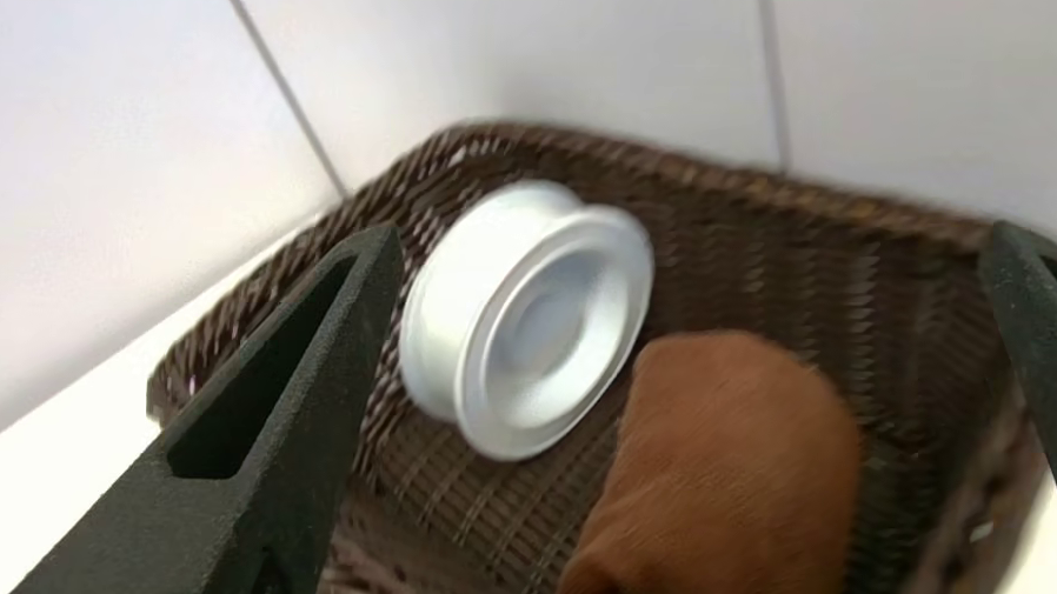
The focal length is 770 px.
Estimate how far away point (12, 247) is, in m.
0.460
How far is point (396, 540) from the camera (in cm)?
26.4
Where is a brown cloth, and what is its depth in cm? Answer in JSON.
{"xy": [708, 564], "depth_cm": 20.5}
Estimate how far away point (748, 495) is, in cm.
21.7
